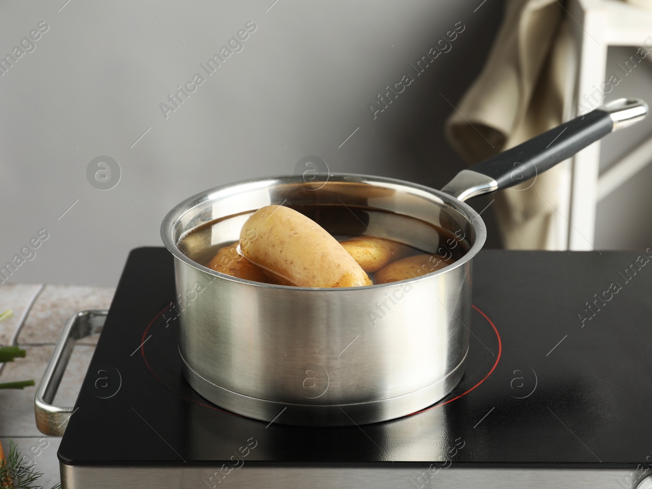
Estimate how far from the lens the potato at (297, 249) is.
around 64.2 centimetres
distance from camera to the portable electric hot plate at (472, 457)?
around 61.9 centimetres
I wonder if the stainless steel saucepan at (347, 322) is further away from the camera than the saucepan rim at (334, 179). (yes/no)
no
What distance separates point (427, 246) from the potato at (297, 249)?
around 9.0 centimetres
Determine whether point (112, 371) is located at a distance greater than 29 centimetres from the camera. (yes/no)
yes
